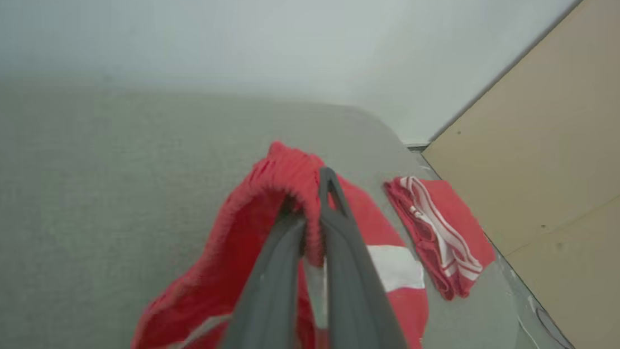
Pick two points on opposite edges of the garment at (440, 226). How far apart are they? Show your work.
Physical size ≈ 15.6 cm
Opposite edges: (412, 177), (474, 283)
Size in the image = √((474 − 412)² + (283 − 177)²) = 123 px
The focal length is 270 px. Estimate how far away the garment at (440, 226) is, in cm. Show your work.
Depth = focal length × physical size / size in the image = 270 × 15.6 / 123 = 34.2 cm
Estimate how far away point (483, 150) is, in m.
1.160
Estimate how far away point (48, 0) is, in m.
0.314
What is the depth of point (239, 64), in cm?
52.3
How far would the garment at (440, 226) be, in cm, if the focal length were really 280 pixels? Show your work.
Depth = focal length × physical size / size in the image = 280 × 15.6 / 123 = 35.5 cm
